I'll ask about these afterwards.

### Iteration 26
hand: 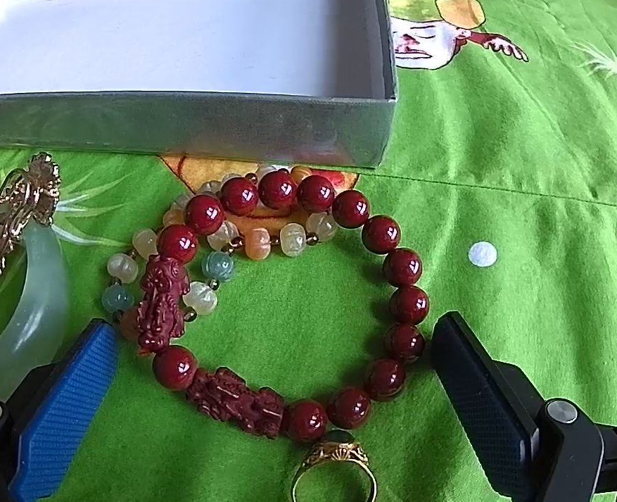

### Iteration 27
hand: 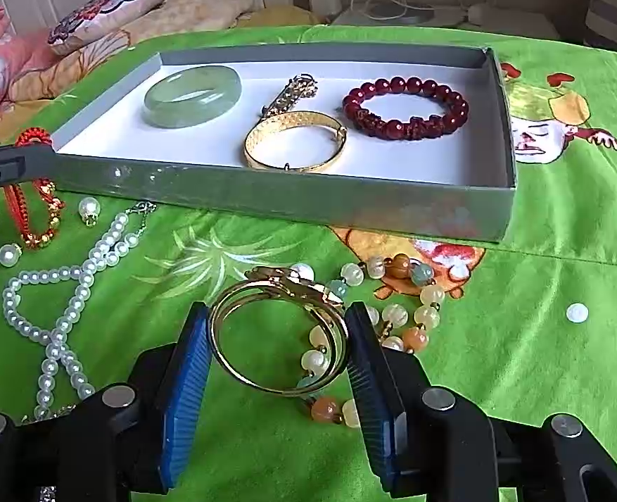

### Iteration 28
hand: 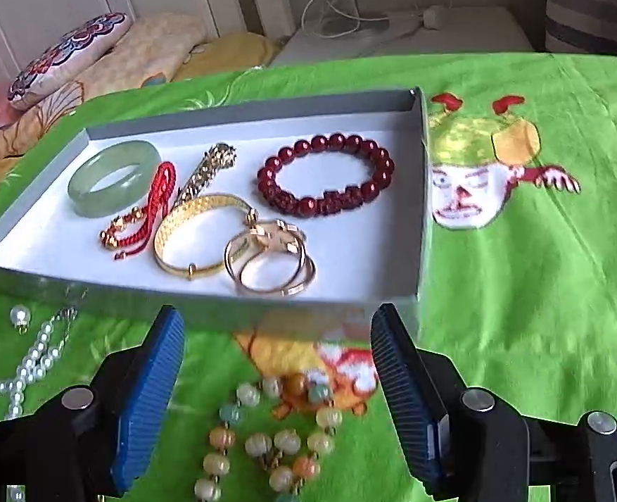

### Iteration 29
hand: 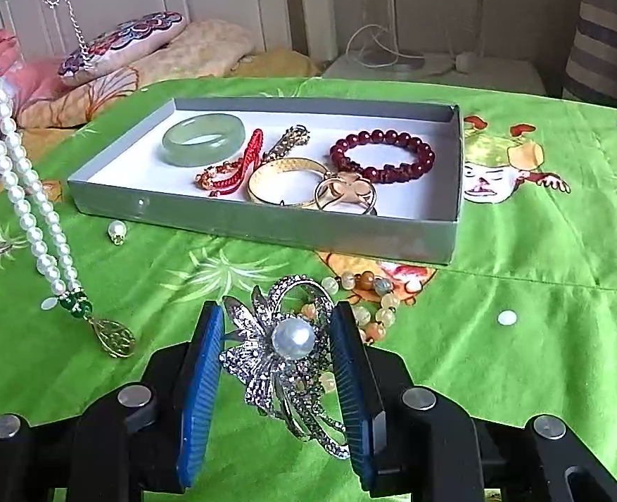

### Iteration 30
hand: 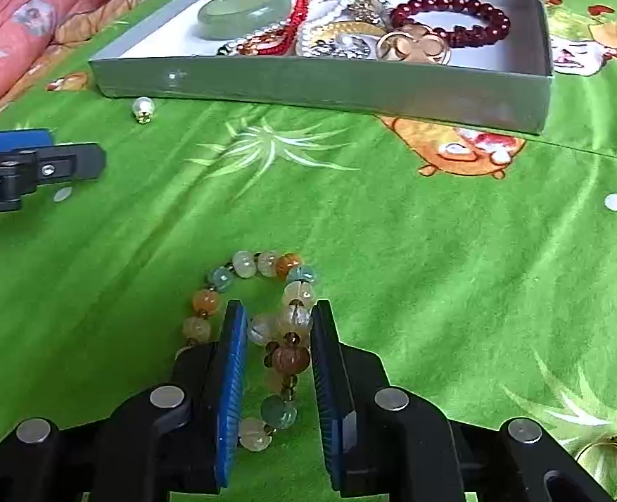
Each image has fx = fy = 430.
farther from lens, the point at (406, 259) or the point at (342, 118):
The point at (342, 118)
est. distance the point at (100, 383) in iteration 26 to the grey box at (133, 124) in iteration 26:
4 inches
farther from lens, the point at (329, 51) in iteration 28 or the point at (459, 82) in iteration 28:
The point at (329, 51) in iteration 28
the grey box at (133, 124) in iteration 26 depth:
6 inches
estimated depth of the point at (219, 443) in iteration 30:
3 inches
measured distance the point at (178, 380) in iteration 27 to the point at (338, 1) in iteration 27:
44 inches
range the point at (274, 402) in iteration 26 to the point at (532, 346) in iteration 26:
3 inches
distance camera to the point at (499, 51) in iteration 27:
13 inches
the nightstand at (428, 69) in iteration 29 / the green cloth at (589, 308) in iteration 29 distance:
33 inches
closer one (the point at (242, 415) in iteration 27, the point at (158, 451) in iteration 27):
The point at (158, 451) in iteration 27
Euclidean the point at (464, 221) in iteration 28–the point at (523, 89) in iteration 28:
6 inches
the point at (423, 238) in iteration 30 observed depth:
6 inches
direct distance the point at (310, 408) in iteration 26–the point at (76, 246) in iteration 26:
4 inches
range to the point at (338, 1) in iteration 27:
38 inches
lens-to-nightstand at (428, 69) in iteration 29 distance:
35 inches
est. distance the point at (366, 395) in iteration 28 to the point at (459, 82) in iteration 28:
11 inches
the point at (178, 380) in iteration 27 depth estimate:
3 inches
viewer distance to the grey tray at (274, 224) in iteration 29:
10 inches
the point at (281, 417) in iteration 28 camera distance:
7 inches
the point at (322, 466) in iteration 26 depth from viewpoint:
4 inches
